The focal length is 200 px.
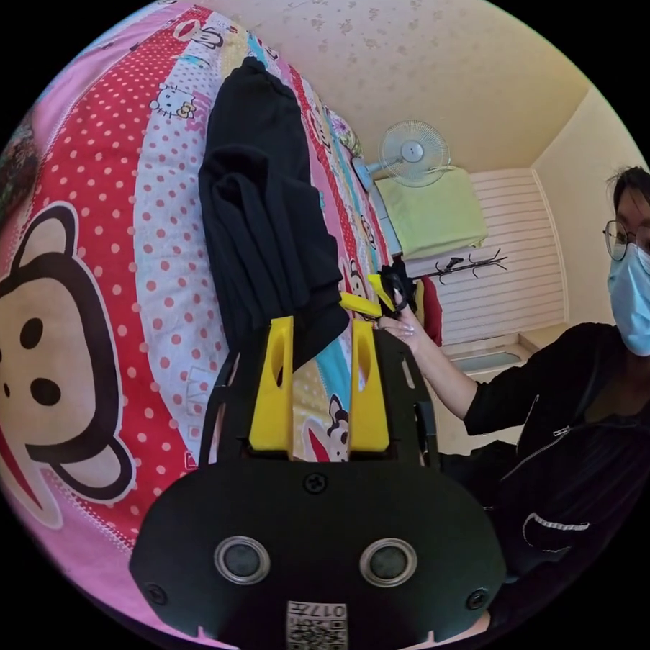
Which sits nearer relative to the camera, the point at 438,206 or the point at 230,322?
the point at 230,322

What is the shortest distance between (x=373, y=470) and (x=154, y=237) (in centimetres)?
22.1

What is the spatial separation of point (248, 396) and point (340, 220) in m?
0.66

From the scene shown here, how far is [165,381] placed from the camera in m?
0.14

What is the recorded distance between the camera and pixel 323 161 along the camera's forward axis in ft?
1.95

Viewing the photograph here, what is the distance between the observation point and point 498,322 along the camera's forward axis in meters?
1.96

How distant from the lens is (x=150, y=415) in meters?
0.12

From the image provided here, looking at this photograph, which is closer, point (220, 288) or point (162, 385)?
point (162, 385)

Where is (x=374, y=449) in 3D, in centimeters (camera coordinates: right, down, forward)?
(1.7, 4.2, 6.0)

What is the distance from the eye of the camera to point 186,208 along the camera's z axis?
6.48 inches

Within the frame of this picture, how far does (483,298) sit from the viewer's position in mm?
1961

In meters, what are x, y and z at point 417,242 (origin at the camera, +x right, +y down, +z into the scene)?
(0.932, -0.828, 1.839)

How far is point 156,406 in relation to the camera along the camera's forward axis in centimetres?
12.2

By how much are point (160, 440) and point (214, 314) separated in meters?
0.13

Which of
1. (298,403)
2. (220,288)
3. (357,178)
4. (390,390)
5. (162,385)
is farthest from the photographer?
(357,178)

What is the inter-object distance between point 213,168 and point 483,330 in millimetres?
2829

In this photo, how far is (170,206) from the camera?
14.6cm

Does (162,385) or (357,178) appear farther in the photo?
(357,178)

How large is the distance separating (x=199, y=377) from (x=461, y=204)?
2.42 m

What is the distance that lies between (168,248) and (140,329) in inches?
3.05

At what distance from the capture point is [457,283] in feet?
6.63

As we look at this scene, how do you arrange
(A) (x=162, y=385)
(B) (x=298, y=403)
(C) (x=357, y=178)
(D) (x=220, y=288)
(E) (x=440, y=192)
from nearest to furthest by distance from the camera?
(A) (x=162, y=385)
(D) (x=220, y=288)
(B) (x=298, y=403)
(C) (x=357, y=178)
(E) (x=440, y=192)

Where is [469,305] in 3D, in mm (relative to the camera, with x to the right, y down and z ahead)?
(1713, -231, 2048)
